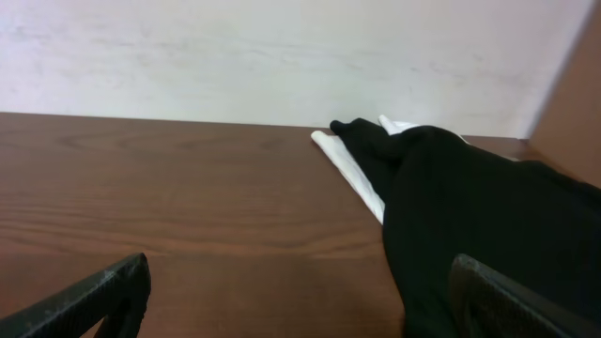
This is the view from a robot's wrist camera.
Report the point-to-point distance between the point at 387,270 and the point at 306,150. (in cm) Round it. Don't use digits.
twenty-seven centimetres
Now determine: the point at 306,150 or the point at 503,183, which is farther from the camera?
the point at 306,150
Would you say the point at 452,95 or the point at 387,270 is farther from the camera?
the point at 452,95
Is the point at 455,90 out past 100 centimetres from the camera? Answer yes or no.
no
